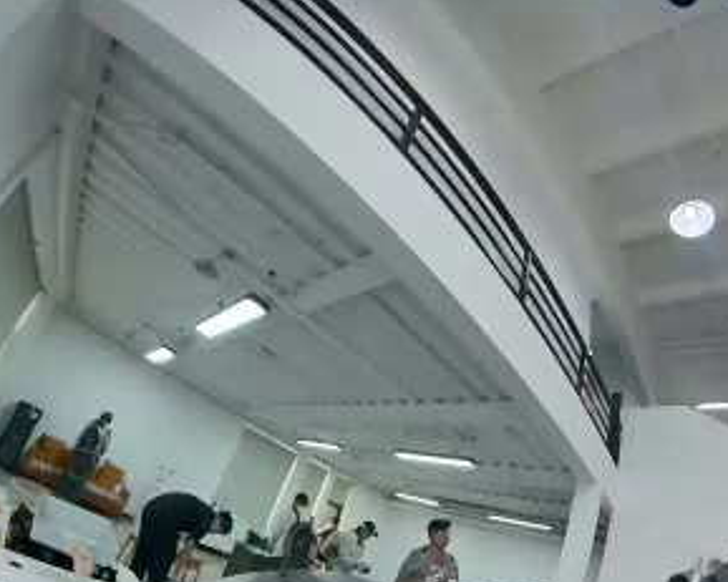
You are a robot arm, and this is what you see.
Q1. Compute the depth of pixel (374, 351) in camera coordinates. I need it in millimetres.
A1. 3485

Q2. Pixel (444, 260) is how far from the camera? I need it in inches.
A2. 82.9

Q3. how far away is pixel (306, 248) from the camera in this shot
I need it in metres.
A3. 2.597

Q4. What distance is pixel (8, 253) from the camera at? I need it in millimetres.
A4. 2678

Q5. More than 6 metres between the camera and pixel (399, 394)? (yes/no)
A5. No.

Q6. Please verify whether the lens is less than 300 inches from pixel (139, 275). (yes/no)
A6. Yes.

